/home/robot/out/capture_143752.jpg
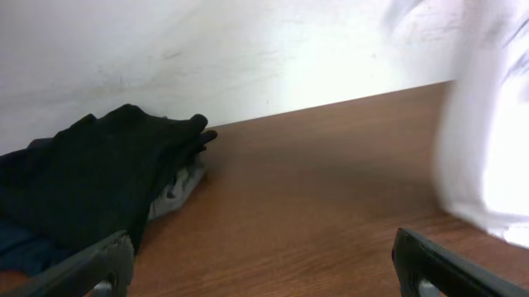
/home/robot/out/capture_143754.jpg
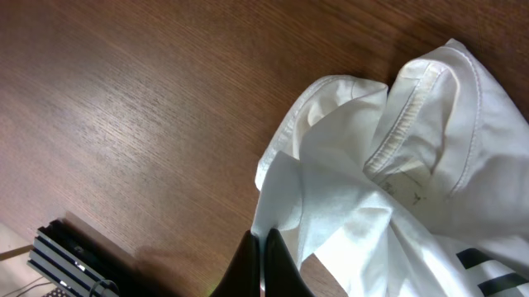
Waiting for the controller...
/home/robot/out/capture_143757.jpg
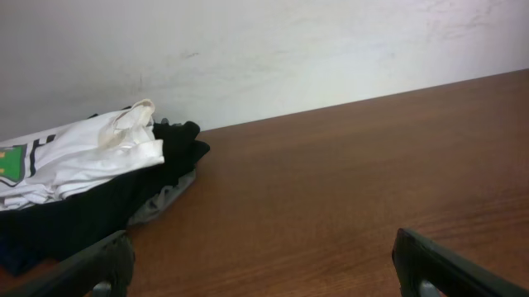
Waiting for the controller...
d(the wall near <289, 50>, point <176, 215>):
0.410 m
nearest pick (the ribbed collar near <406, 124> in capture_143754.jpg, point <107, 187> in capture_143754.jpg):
the ribbed collar near <406, 124> in capture_143754.jpg
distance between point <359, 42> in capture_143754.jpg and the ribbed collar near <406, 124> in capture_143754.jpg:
0.067 m
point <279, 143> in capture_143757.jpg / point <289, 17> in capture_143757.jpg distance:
0.266 m
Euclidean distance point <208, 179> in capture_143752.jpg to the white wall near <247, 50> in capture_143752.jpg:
0.293 m
